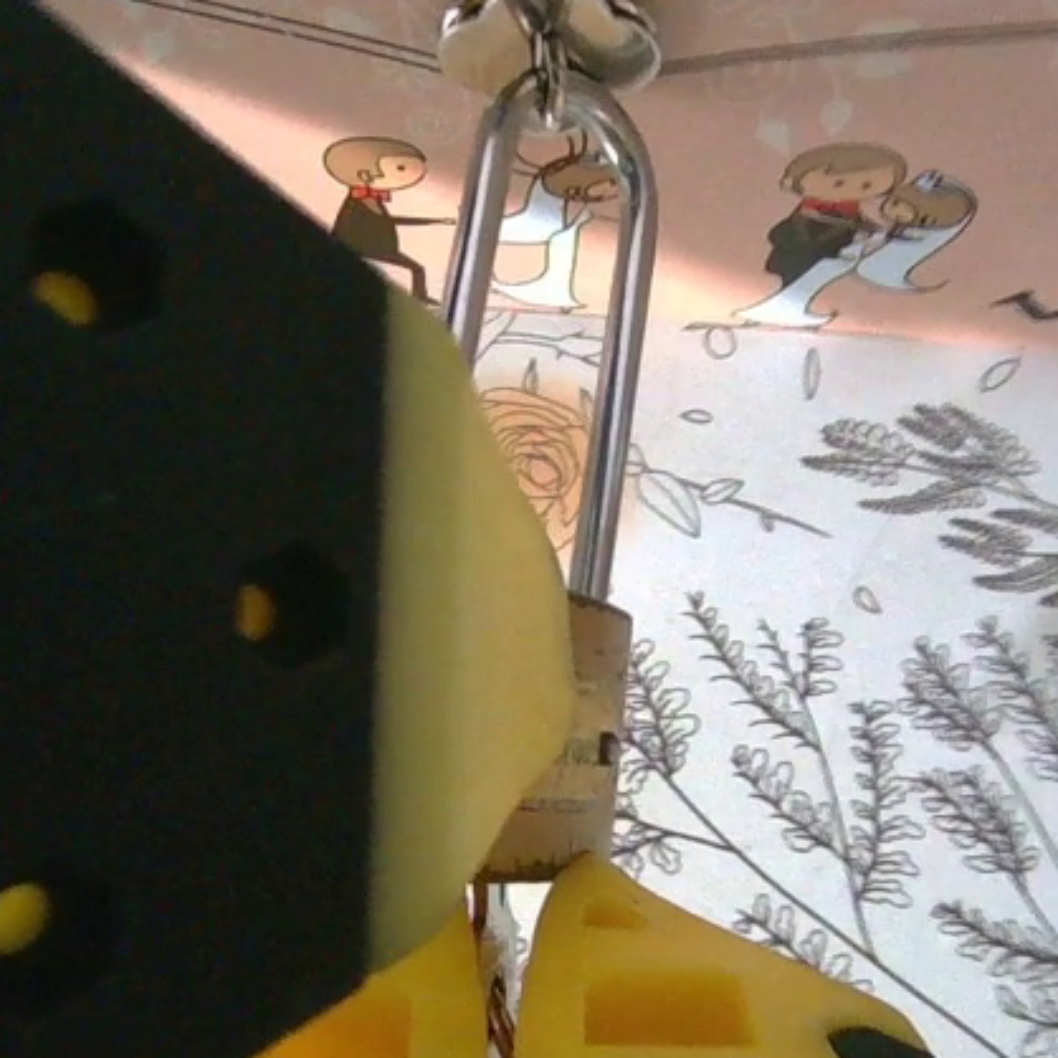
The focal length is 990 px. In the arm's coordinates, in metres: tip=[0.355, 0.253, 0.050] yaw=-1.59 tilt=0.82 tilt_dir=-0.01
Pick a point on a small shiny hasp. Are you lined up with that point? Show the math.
Small shiny hasp: pixel (547, 31)
Spot straight below the gripper: (498, 925)
Offset right in the image ≈ 0.006 m
Offset up in the image ≈ 0.084 m
Image right, in the arm's axes = (cos(yaw), sin(yaw)) = (cos(-1.59), sin(-1.59)) = (-0.019, -1.000)
Image up, in the arm's axes = (-sin(yaw), cos(yaw)) = (1.000, -0.019)
Move = offset right × image right + offset up × image up = 0.006 × (-0.019, -1.000) + 0.084 × (1.000, -0.019) = (0.084, -0.008) m
New position = tip + move = (0.355, 0.253) + (0.084, -0.008) = (0.439, 0.245) m
Distance to move = √(0.084² + (-0.008)²) = 0.084 m
Lined up (within 0.02 m)? 0.084 ≥ 0.02, so no
